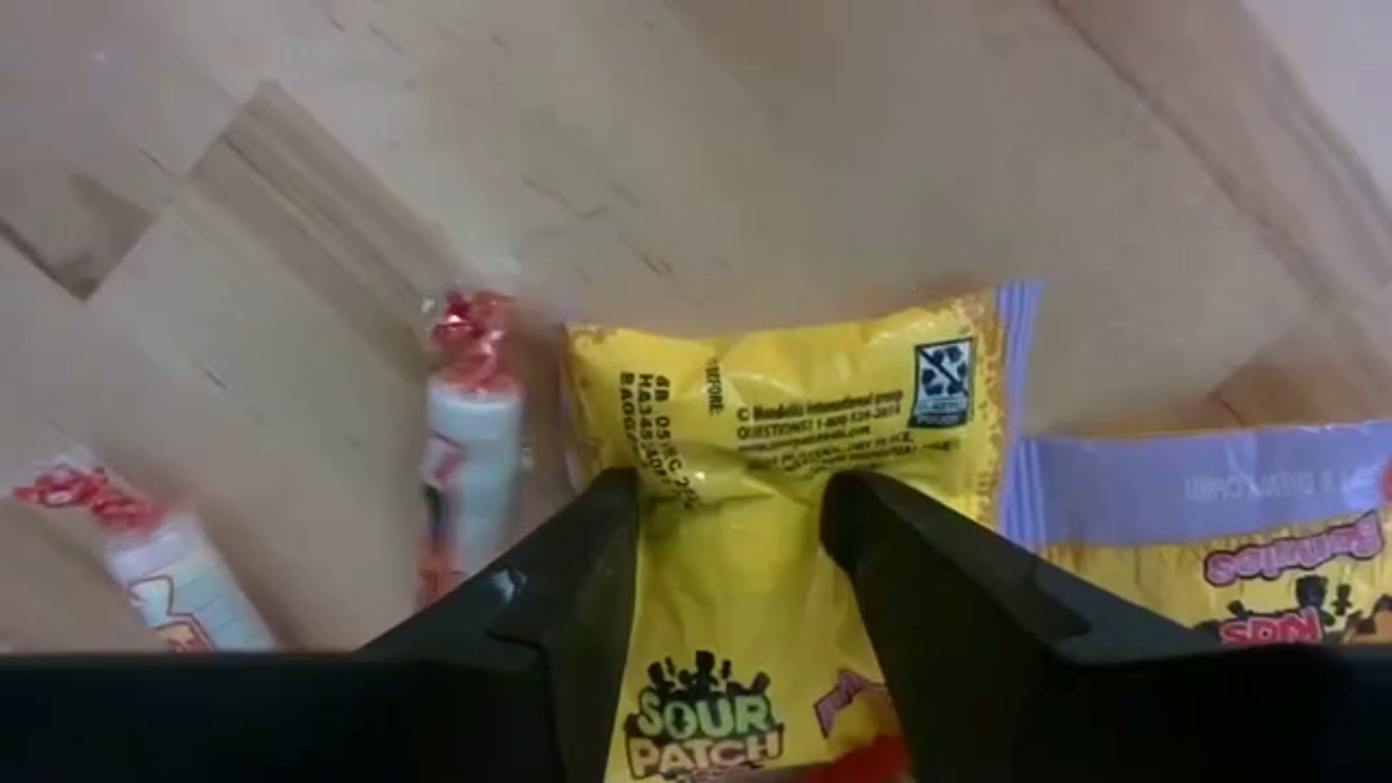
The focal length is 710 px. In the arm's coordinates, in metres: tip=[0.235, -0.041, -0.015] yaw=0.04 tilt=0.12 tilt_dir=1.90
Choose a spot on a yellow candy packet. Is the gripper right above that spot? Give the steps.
Yellow candy packet: pixel (784, 438)
Where the gripper would land: (761, 509)
Error right in the image ≈ 0.003 m
Error up in the image ≈ 0.015 m
Image right, in the arm's axes = (cos(yaw), sin(yaw)) = (cos(0.04), sin(0.04)) = (0.999, 0.040)
Image up, in the arm's axes = (-sin(yaw), cos(yaw)) = (-0.040, 0.999)
Move = error right · image right + error up · image up = 0.003 · (0.999, 0.040) + 0.015 · (-0.040, 0.999) = (0.002, 0.015) m
Goal = tip + move = (0.235, -0.041) + (0.002, 0.015) = (0.237, -0.026) m
Length of the move = √(0.002² + 0.015²) = 0.015 m
Lined up (within 0.02 m)? 0.015 < 0.02, so yes
